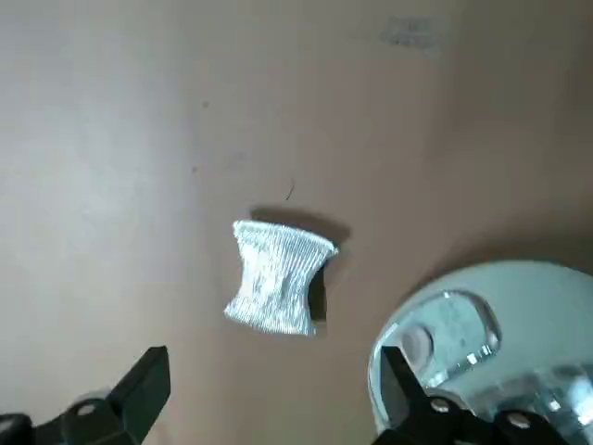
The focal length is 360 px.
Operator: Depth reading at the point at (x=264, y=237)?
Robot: roughly 12.2 inches
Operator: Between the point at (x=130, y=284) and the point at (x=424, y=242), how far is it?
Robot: roughly 11.3 inches
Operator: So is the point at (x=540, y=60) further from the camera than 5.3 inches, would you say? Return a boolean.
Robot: true
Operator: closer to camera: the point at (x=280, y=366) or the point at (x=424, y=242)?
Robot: the point at (x=424, y=242)
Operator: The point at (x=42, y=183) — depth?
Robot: roughly 12.5 inches
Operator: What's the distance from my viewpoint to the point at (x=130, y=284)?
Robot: roughly 14.1 inches
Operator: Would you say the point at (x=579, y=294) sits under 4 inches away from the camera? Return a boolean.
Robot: false
